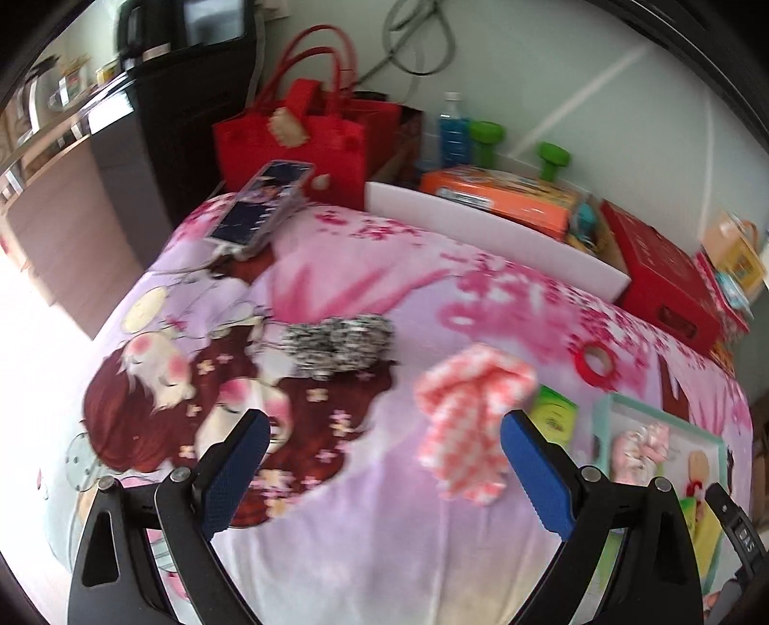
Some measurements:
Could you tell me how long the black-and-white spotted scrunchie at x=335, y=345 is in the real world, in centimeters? Approx. 7.8 centimeters
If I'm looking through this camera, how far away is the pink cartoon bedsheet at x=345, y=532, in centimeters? Approx. 17.0 centimeters
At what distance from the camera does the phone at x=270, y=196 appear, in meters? Approx. 0.331 meters
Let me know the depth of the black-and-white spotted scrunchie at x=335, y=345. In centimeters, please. Approx. 23.3 centimeters
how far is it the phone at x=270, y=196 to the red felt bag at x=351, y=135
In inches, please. Approx. 5.2 inches
